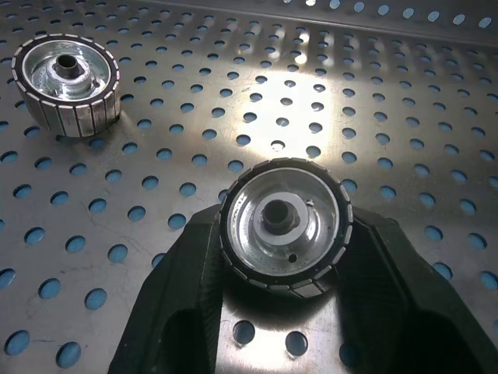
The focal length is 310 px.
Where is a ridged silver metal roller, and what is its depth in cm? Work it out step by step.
Position in the image: (66, 75)
Edges: (65, 34), (65, 135)
Apparent span = 135 − 34 = 101 px
Actual span ≈ 4.2 cm
Depth = focal length × actual span ÷ apparent span = 310 × 4.2 ÷ 101 = 12.9 cm
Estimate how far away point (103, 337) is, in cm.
8.9
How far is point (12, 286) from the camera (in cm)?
9.7
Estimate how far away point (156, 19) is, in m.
0.199
